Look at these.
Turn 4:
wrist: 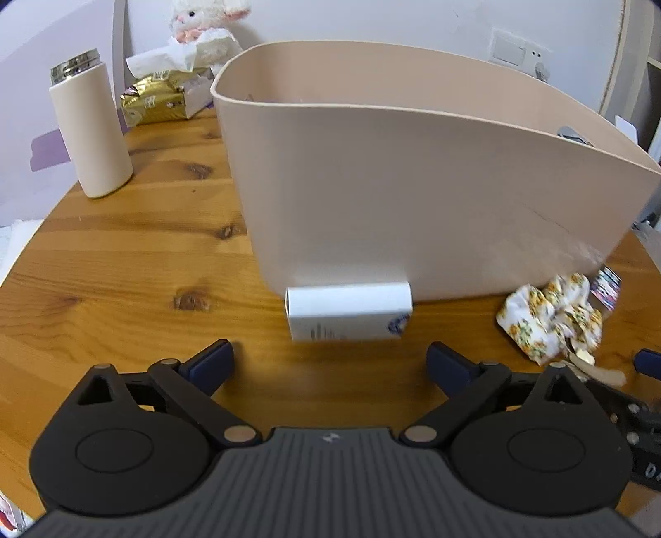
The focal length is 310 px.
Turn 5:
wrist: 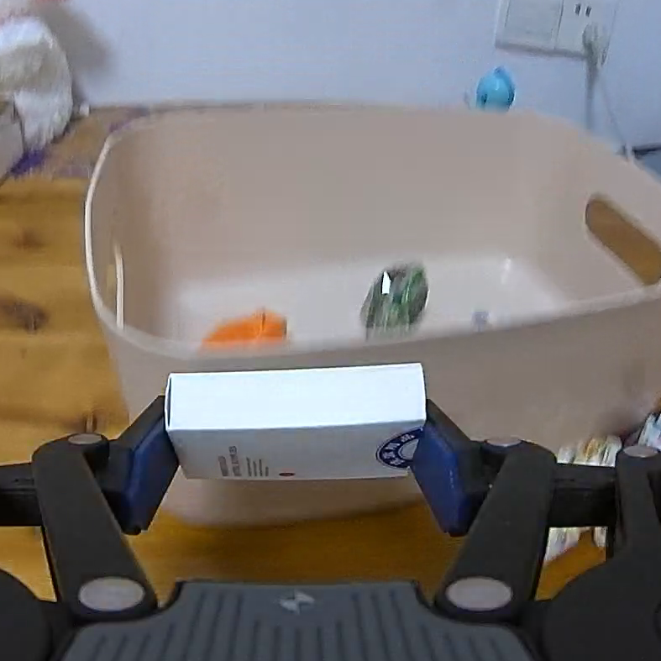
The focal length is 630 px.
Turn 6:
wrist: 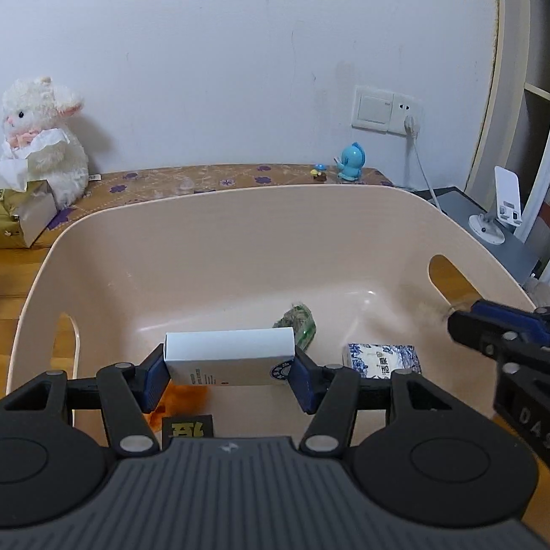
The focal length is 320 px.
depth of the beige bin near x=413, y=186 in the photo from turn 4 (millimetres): 102
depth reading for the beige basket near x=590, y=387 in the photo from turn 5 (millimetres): 243
